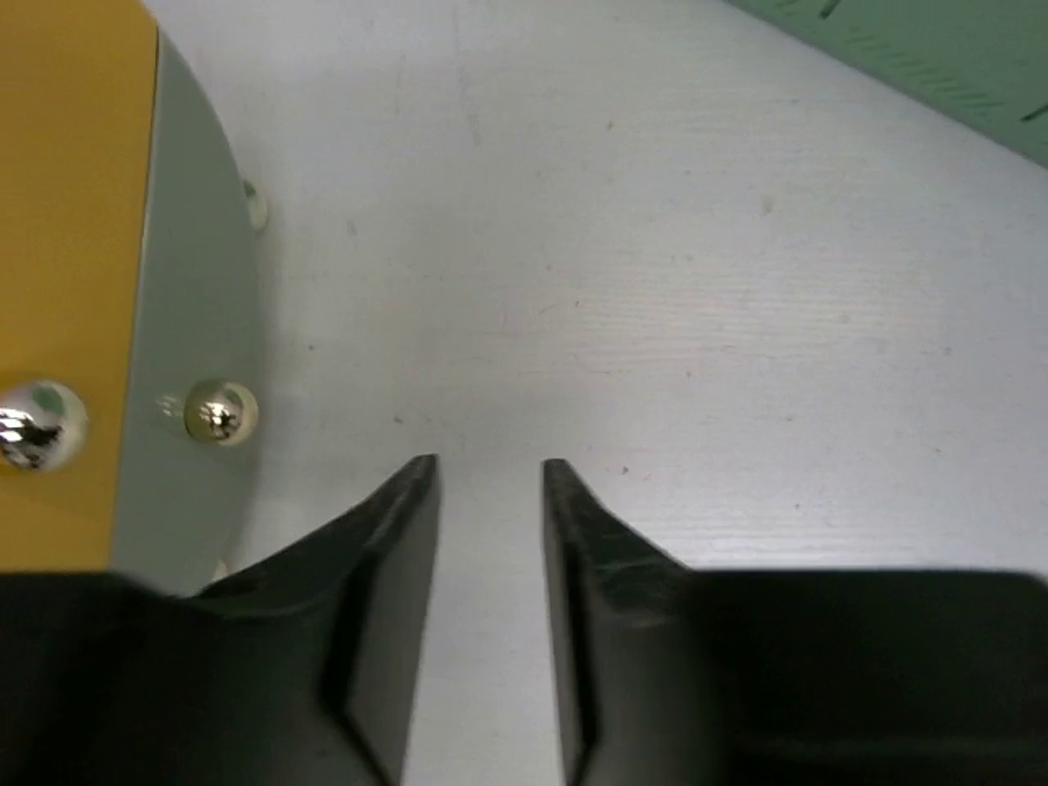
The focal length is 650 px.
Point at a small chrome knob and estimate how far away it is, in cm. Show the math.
Pixel: (38, 449)
Opposite edges: (44, 380), (44, 470)
Size in the image = 470 - 380 = 90 px
Physical size ~ 2.2 cm
Depth = focal length * physical size / size in the image = 650 * 2.2 / 90 = 15.9 cm
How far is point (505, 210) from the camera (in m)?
0.259
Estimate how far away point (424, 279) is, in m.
0.263
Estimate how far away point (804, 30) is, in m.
0.242
